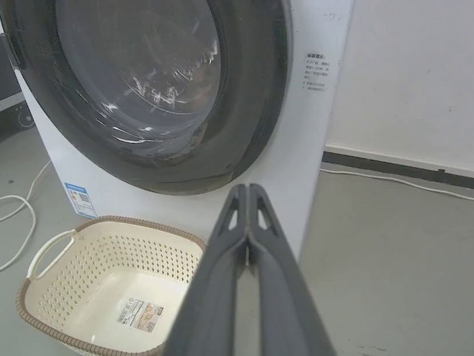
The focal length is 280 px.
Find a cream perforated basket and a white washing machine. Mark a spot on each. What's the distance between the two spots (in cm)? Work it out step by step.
Cream perforated basket: at (102, 298), depth ≈ 60.2 cm
White washing machine: at (176, 62), depth ≈ 45.2 cm
Difference across the image ≈ 48.9 cm
Depth difference = 60.2 - 45.2 = 15.0 cm
Distance = √(difference across the image² + depth difference²) = √(48.9² + 15.0²) = 51.1 cm
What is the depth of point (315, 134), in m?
0.405
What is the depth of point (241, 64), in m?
0.341
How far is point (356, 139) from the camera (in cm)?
94.8
